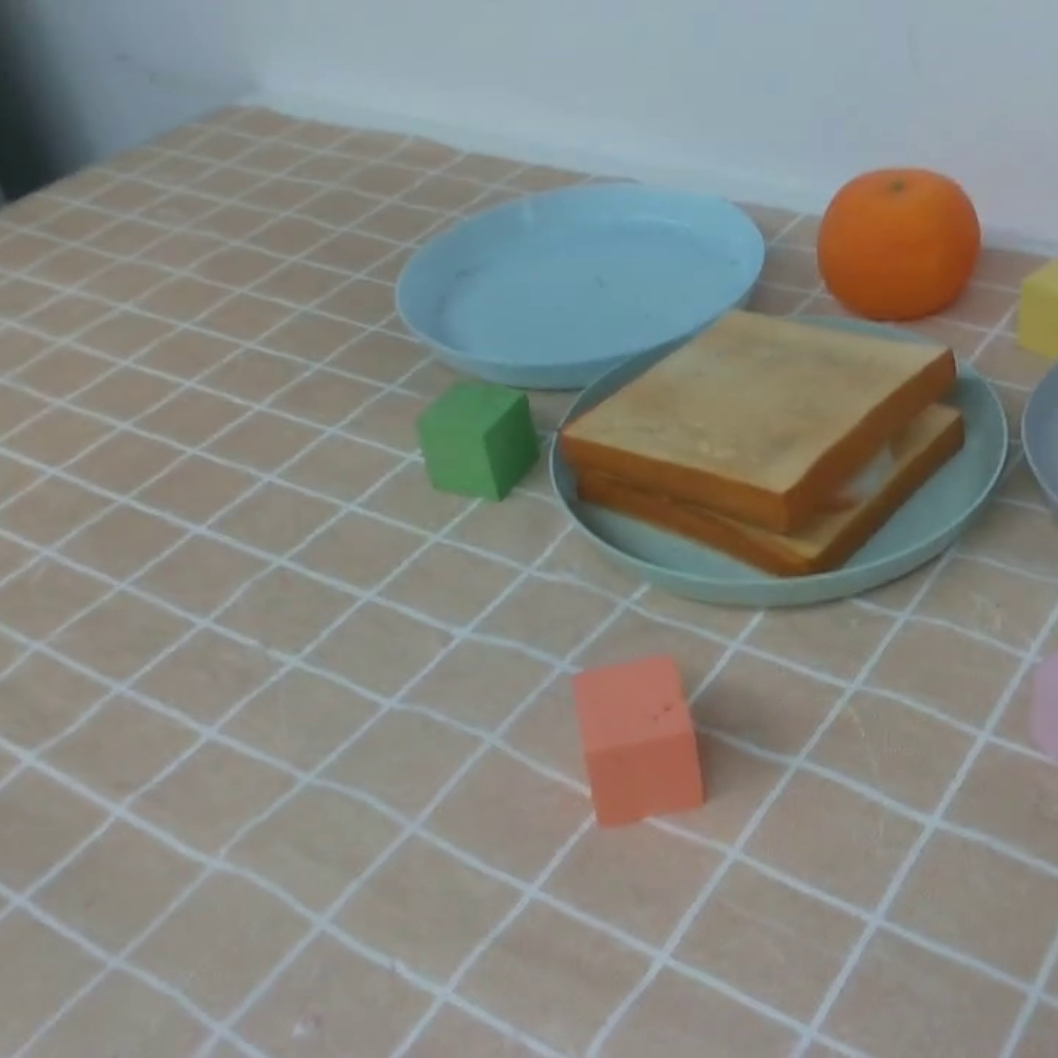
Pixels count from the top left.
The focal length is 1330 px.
How far into the scene is the coral block at (631, 700), counting from the camera, in mm?
416 millimetres
Width of the coral block at (631, 700) greater than 20 millimetres? Write 1 for yes and 0 for no.
1
Check the length of the coral block at (631, 700). Give it in mm.
48 millimetres
